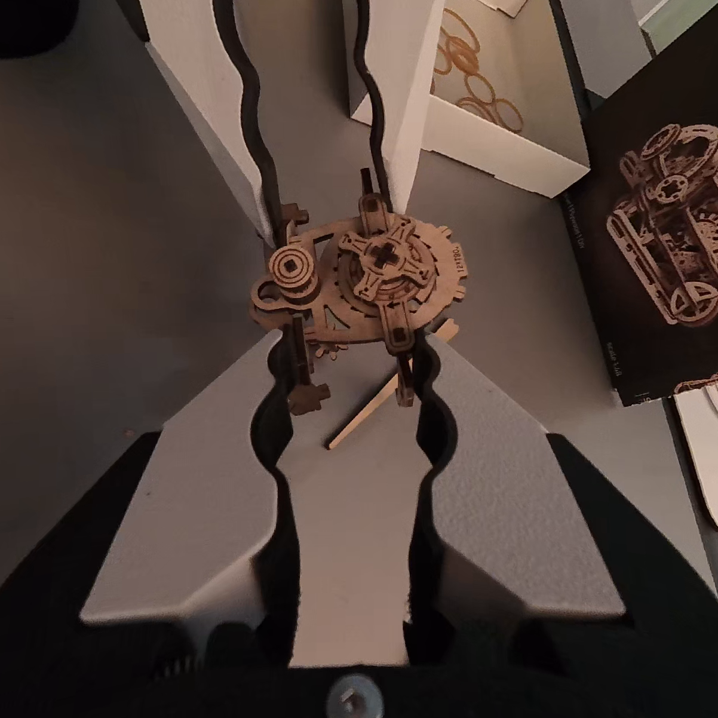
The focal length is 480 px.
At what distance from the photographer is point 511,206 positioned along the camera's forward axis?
12.88 inches

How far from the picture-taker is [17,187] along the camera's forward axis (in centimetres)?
17.7

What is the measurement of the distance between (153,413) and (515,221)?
259 mm

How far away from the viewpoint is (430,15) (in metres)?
0.126

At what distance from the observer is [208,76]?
0.431 ft

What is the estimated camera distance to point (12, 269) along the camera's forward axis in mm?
167

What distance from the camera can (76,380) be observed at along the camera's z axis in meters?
0.165

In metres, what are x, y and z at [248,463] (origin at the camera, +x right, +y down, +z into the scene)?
(-0.019, 0.019, 0.085)

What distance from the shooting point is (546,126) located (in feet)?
1.193

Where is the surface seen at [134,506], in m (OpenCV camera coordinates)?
(-0.036, 0.024, 0.077)

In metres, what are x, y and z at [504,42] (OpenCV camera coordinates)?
(0.118, -0.254, 0.393)

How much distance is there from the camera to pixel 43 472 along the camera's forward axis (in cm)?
15.2

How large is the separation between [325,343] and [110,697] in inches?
4.20

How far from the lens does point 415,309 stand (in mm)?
146
